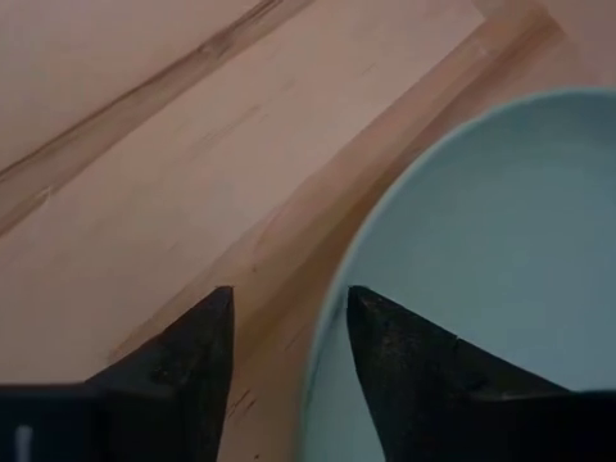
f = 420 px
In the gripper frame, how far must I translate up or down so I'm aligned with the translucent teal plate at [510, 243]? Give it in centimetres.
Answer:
In the gripper's frame, the translucent teal plate sits relative to its pointing line, up or down, at 0.6 cm up.
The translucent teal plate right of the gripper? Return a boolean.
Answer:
True
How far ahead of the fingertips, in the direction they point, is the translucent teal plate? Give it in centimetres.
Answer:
To be level with the translucent teal plate, the gripper must still advance 3.3 cm.
